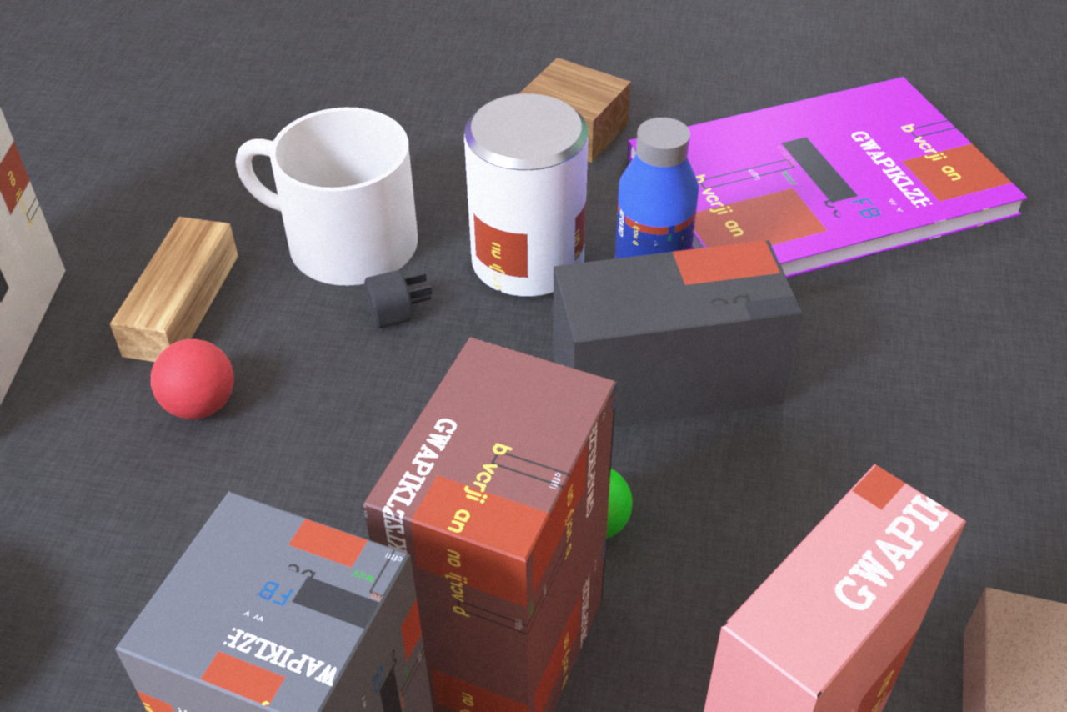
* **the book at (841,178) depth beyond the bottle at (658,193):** 137 mm
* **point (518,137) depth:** 699 mm
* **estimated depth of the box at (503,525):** 438 mm
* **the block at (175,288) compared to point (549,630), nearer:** Point (549,630)
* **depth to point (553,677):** 542 mm
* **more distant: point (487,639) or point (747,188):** Point (747,188)
